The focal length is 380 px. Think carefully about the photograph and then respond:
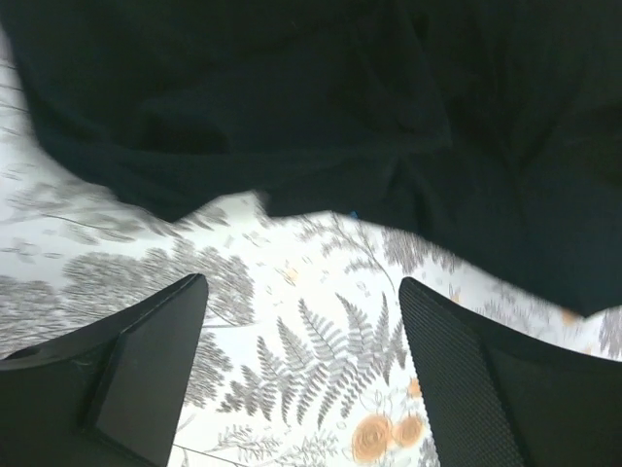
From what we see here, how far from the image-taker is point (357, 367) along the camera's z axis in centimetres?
29.0

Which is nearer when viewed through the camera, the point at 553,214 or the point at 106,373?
the point at 106,373

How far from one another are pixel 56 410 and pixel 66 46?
17.9 centimetres

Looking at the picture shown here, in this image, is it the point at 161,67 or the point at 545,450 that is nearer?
the point at 545,450

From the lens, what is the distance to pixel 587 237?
42.6cm

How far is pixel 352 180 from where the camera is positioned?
26.1 cm

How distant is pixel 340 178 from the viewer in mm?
257

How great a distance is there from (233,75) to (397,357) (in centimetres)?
24.2

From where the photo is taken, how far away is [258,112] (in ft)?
0.65

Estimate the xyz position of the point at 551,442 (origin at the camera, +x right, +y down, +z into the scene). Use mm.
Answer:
(43, 35, 65)

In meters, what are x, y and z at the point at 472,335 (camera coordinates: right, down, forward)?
(0.040, 0.023, 0.090)

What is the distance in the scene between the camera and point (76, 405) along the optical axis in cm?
7.0

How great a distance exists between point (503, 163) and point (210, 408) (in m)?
0.31

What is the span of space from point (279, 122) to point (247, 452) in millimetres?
214

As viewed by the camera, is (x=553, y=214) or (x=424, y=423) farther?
(x=553, y=214)

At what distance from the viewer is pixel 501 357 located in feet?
0.26

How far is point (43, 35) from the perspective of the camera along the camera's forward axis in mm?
173

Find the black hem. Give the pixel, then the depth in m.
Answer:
(292, 107), 0.209 m
